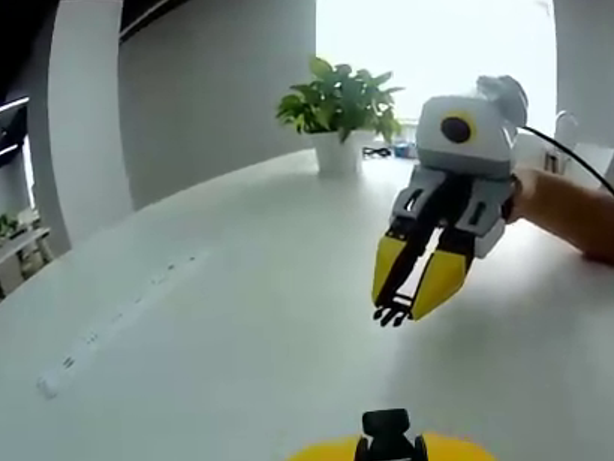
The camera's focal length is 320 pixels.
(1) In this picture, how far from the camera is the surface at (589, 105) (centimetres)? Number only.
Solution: 136.4
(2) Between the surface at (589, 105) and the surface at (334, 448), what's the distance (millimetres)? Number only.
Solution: 2393
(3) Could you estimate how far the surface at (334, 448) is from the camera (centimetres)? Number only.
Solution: 8.2
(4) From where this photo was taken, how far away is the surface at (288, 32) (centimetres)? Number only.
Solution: 217.6
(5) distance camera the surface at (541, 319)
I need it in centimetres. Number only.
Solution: 20.5
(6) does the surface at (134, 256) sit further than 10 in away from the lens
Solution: Yep.
